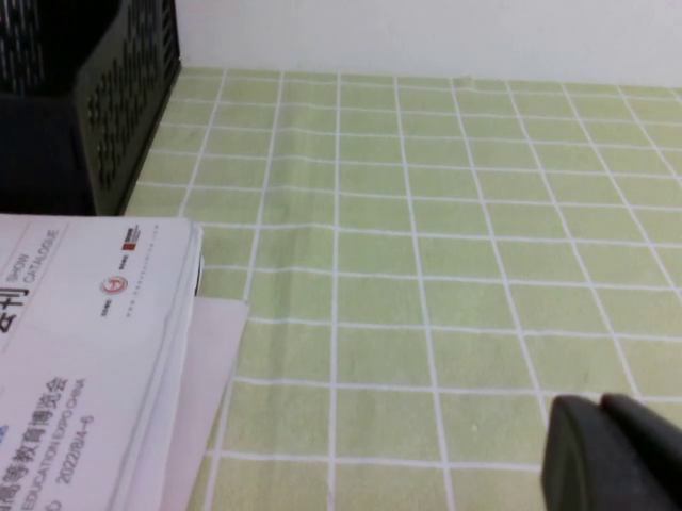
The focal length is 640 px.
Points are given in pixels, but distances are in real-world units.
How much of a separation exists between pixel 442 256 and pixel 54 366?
21.0cm

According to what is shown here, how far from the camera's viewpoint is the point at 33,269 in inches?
10.86

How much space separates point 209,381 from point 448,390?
0.11m

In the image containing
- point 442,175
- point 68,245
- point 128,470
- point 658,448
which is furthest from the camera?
point 442,175

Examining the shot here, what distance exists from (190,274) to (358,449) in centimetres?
10.5

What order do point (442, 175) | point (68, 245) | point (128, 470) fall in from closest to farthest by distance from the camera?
point (128, 470), point (68, 245), point (442, 175)

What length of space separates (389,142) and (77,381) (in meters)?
0.29

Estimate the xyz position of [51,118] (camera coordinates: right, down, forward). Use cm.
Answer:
(-12.3, -6.4, 28.5)

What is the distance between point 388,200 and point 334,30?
0.610 ft

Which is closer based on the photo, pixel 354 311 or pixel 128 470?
pixel 128 470

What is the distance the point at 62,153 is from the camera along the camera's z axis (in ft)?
0.97

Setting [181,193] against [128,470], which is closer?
[128,470]

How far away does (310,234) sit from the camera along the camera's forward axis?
1.213 ft

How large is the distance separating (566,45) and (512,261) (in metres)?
0.25

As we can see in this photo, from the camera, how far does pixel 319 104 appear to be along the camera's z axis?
487 mm

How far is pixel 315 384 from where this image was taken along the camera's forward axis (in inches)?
11.41

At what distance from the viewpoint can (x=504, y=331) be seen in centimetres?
32.2

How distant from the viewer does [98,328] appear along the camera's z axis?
254mm

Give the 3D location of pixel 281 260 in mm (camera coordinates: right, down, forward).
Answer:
(-28, -2, 351)

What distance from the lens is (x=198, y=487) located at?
24.8 cm

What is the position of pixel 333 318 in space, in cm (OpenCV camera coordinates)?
(0.0, 2.8, 32.0)

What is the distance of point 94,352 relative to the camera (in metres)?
0.24
